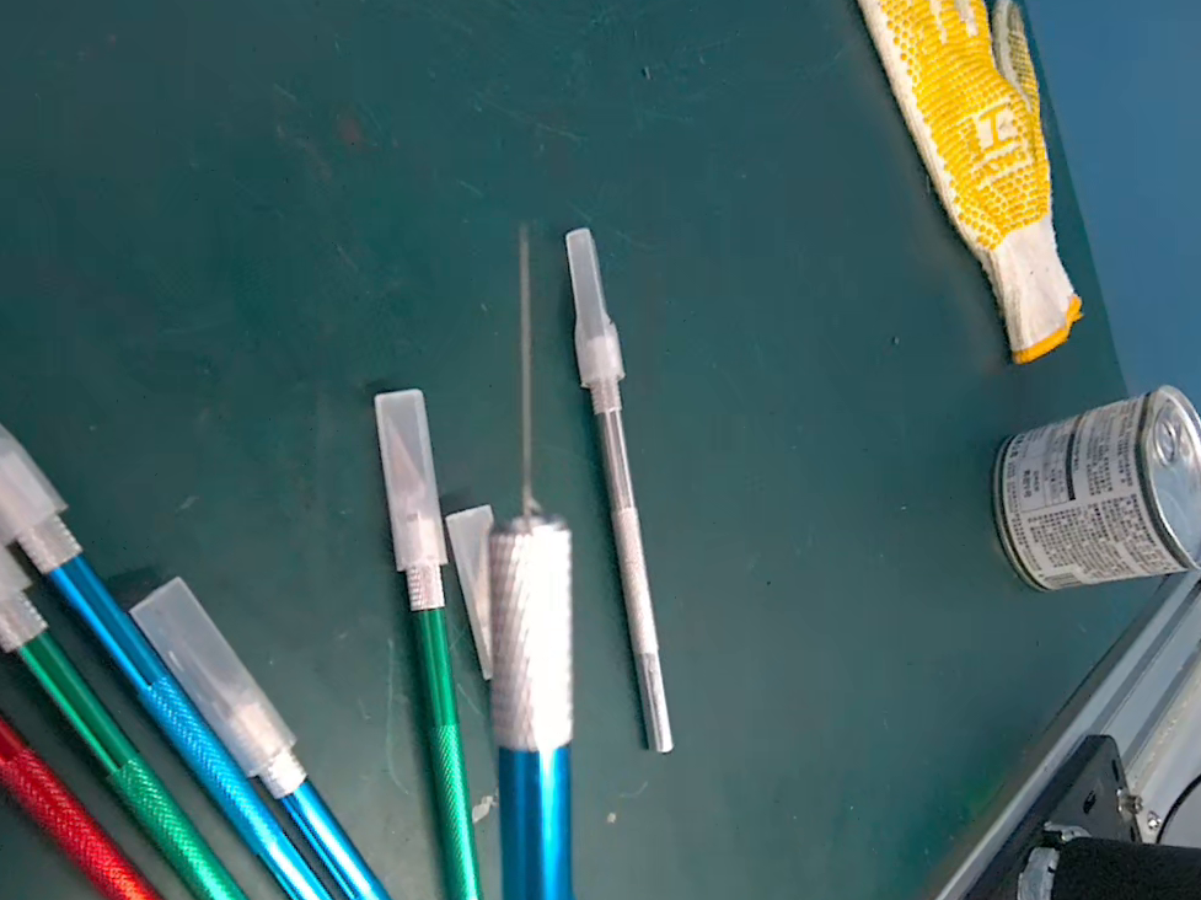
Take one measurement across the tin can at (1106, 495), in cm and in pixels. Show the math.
Physical size ≈ 7.0 cm
Endpoints: (1092, 408), (1121, 580)
Size in pixels = √((1121 - 1092)² + (580 - 408)²) = 174 px
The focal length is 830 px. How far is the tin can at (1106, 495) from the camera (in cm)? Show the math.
Distance = focal length · physical size / size in pixels = 830 · 7.0 / 174 = 33.4 cm
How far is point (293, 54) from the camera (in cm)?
19.4
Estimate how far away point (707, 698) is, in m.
0.26
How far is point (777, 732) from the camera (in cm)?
27.3
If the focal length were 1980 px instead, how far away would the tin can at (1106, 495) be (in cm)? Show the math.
Distance = focal length · physical size / size in pixels = 1980 · 7.0 / 174 = 79.7 cm
